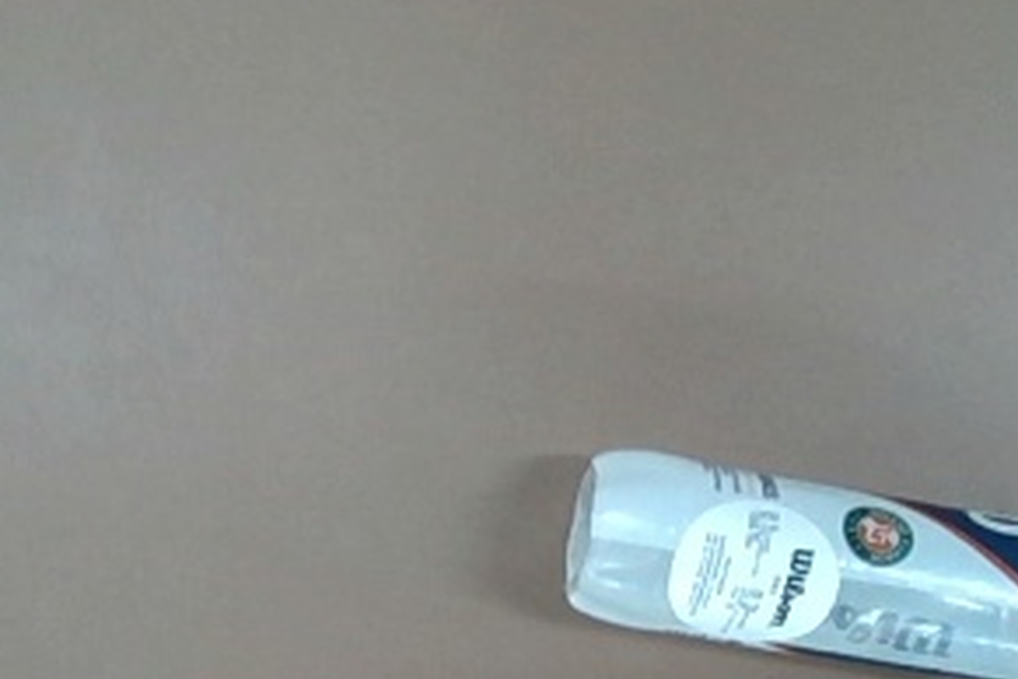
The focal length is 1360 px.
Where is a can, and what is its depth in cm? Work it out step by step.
Location: (701, 547)
Opposite edges: (816, 655), (844, 489)
Span in pixels = sqrt((844 - 816)^2 + (655 - 489)^2) = 168 px
Real span: about 6.9 cm
Depth = focal length * real span / span in pixels = 1360 * 6.9 / 168 = 55.9 cm
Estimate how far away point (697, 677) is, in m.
0.630
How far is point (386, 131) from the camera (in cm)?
59.8
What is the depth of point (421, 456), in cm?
61.3
